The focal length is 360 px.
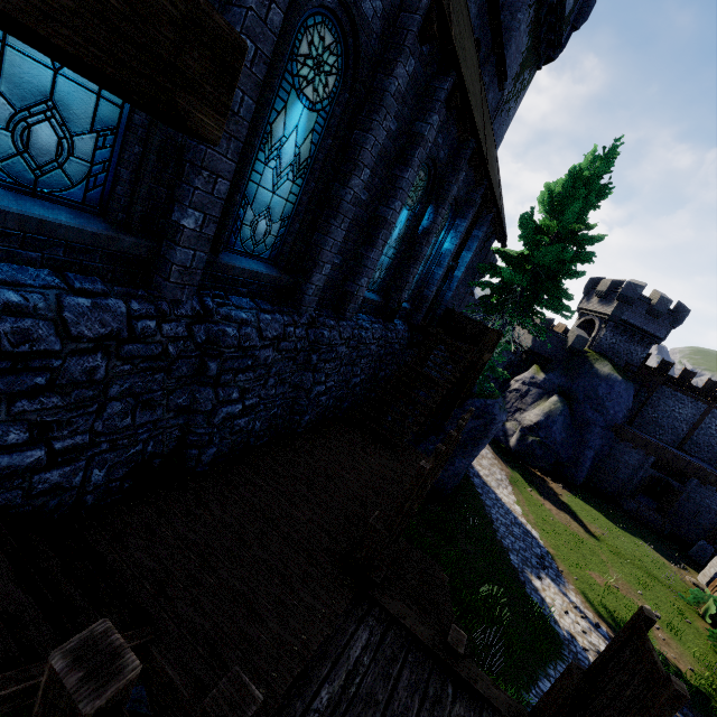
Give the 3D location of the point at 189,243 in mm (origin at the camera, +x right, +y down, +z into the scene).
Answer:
(-2160, -1471, 4594)

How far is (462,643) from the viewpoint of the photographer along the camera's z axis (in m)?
5.12

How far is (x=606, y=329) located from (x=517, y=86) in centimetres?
2312

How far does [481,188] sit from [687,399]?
35137 millimetres

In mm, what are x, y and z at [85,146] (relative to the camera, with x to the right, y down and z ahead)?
(-2796, -2176, 3674)

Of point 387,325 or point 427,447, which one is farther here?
point 427,447

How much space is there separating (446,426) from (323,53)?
14.9 metres

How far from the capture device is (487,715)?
461cm

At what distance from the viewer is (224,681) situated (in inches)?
112

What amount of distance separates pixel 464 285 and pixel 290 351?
1488 cm

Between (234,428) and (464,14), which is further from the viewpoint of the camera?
(464,14)

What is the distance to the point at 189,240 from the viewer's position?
4.57 m

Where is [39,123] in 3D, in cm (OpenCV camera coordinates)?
(-296, -218, 332)

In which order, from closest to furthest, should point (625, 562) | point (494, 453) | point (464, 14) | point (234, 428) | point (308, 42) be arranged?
1. point (308, 42)
2. point (234, 428)
3. point (464, 14)
4. point (625, 562)
5. point (494, 453)

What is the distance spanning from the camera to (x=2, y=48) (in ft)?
9.64

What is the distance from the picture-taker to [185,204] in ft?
14.6

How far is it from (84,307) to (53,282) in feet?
1.19

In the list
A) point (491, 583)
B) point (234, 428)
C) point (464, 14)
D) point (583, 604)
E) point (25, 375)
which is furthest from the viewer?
point (583, 604)

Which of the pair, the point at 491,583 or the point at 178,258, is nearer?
the point at 178,258

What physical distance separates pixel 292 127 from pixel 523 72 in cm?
2155

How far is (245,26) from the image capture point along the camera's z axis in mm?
3910

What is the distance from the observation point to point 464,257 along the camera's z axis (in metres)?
16.5

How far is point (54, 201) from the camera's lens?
3.68m
